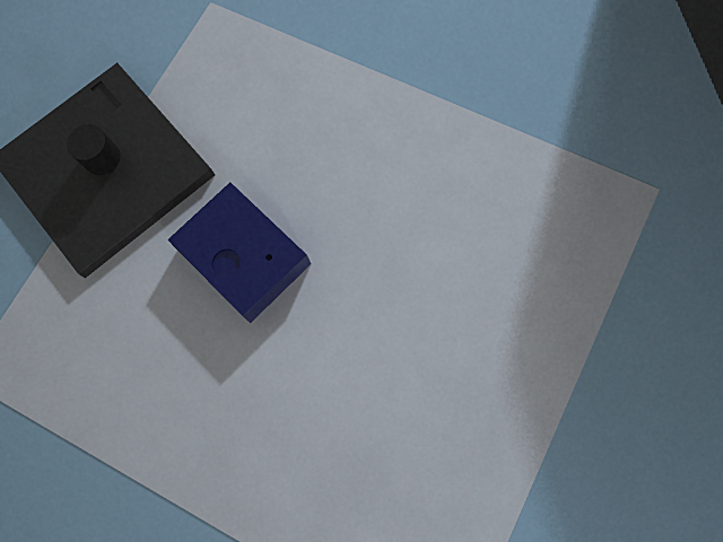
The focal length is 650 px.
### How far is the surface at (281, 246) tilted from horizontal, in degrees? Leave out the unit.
0

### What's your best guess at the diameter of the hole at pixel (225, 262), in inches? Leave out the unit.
0.9

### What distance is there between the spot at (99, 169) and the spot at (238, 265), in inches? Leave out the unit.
6.2

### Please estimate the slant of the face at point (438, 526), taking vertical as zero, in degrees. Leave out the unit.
90

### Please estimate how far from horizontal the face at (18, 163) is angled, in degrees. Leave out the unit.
0

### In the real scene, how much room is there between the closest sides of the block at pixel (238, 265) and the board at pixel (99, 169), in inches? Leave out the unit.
1.1

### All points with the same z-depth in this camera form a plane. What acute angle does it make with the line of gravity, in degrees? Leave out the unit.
73

